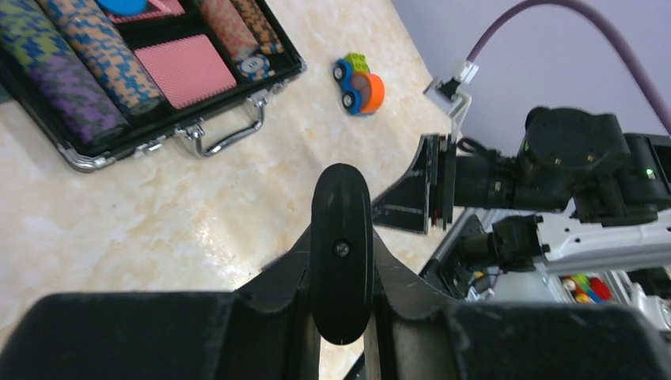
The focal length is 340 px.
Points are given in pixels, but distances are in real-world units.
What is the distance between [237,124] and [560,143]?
334 millimetres

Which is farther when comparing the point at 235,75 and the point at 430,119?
the point at 430,119

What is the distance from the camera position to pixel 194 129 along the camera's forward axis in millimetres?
341

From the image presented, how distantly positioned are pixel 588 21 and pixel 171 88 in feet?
2.397

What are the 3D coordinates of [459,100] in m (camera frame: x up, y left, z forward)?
(0.090, -0.120, 0.346)

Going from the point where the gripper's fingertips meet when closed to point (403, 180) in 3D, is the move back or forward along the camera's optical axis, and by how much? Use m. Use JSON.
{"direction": "forward", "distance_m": 0.204}

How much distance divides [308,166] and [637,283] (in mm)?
1411

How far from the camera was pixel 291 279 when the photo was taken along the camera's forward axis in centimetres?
9.1

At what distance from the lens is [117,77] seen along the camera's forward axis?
296 mm

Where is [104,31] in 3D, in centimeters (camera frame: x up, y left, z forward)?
(13.9, 20.8, 29.7)

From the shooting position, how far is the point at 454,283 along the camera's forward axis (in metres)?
0.595

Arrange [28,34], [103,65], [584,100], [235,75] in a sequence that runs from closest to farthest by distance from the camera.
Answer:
[28,34] → [103,65] → [235,75] → [584,100]

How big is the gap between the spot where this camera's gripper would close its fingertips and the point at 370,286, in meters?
0.068

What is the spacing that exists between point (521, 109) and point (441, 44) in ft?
0.777

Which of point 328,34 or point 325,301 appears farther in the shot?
point 328,34

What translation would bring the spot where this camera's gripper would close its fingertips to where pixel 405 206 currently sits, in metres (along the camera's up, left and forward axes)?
(0.002, -0.067, 0.207)

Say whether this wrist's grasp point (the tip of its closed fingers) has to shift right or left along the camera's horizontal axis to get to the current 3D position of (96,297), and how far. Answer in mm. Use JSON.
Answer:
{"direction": "left", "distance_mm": 25}

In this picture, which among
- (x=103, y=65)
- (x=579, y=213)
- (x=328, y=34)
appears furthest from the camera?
(x=328, y=34)

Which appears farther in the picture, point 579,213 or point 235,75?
point 235,75

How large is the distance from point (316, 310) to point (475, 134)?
0.859m

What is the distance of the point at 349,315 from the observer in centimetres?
8.0

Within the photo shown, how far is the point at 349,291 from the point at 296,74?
16.33 inches

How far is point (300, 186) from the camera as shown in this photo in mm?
448

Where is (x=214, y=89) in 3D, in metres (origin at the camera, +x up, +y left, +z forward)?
(0.112, 0.142, 0.380)

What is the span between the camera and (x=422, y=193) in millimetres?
346

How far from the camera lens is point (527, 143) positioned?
27.0cm

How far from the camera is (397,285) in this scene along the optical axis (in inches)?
3.52
